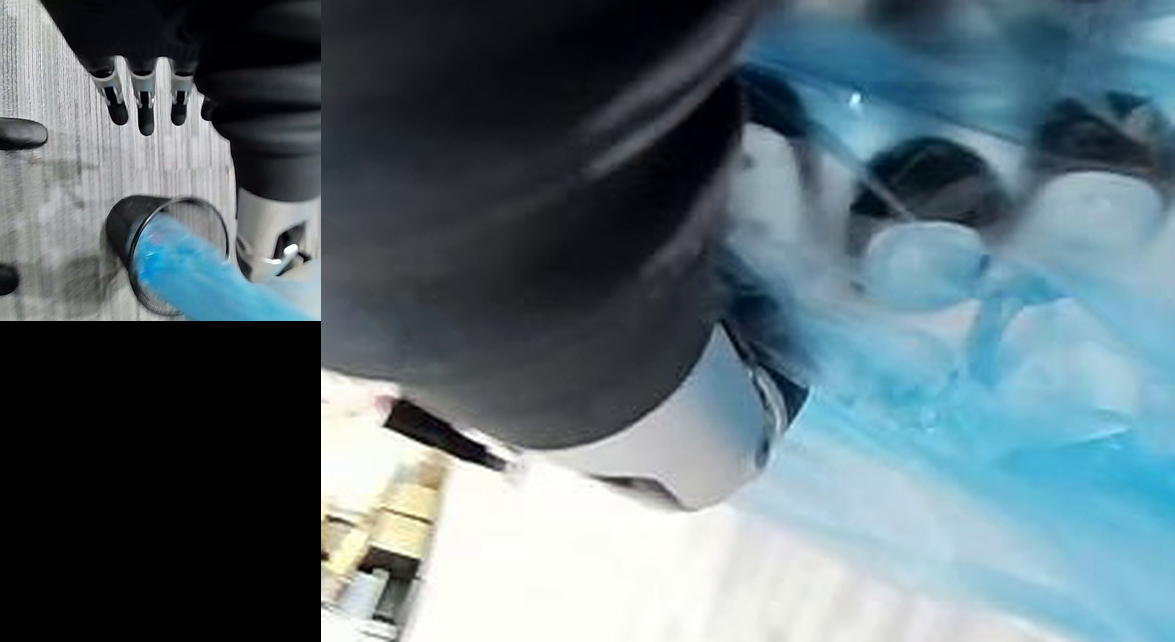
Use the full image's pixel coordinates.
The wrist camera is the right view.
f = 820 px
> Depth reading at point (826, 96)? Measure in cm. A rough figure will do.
10
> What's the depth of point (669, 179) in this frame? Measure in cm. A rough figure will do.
8
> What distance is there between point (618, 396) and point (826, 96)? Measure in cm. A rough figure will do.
4
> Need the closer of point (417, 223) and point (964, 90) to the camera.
point (417, 223)
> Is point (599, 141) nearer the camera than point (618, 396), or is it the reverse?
point (599, 141)
